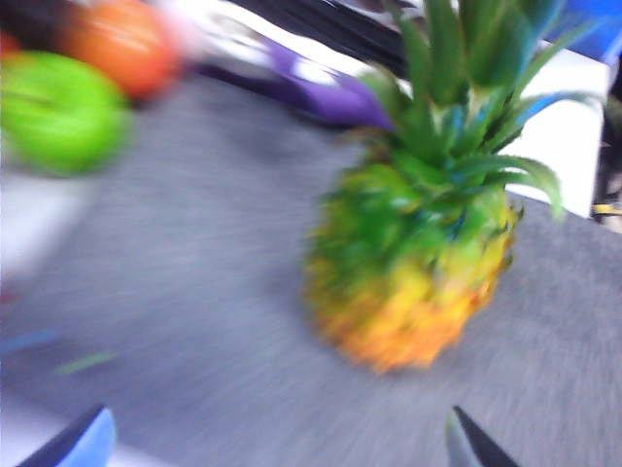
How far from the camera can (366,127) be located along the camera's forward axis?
358mm

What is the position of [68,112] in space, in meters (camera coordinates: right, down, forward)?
(-0.167, -0.081, 0.295)

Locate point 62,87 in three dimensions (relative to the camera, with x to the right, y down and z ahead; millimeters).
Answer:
(-171, -98, 296)

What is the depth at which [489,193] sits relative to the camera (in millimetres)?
206

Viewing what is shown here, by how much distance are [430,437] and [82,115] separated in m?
0.302

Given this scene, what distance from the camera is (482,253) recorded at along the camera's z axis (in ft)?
0.717

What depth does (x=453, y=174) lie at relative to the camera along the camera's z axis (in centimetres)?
20.1

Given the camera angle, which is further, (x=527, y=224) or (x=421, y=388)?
(x=527, y=224)

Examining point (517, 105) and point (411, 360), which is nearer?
point (517, 105)

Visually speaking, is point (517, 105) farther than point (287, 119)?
No

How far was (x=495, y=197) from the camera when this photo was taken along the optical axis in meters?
0.209

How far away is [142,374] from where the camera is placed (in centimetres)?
25.2

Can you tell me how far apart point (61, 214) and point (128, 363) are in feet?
0.398

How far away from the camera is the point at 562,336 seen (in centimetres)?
30.6

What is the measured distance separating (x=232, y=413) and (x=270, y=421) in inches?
0.86

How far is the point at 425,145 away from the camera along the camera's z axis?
0.665 ft

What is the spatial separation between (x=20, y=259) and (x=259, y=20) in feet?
0.808

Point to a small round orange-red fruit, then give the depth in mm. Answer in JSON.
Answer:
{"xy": [120, 44], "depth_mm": 326}
